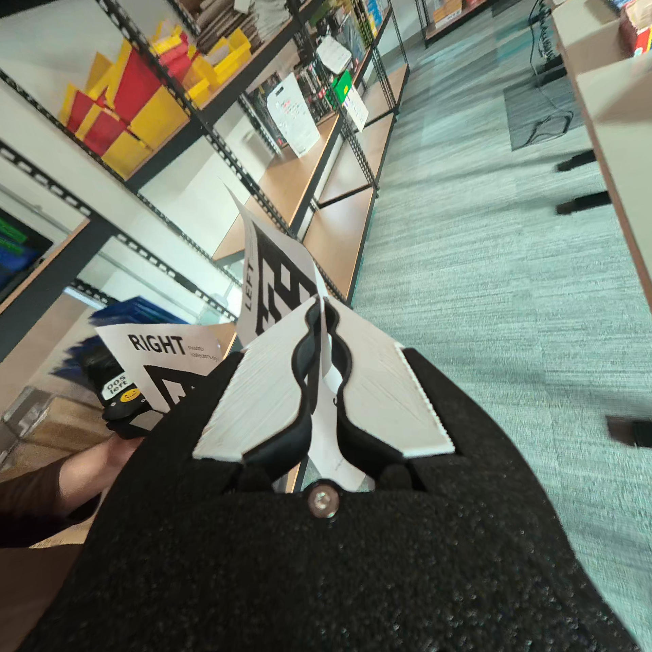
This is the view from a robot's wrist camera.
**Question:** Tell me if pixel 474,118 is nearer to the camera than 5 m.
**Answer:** Yes

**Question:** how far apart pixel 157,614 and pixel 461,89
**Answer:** It's about 3.55 m.

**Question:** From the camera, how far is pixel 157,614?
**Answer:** Somewhere near 0.04 m.

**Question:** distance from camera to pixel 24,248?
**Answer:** 0.70 m or so.

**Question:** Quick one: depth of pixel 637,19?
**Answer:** Estimated at 0.61 m.

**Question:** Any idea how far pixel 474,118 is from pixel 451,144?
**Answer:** Best guess: 0.31 m.

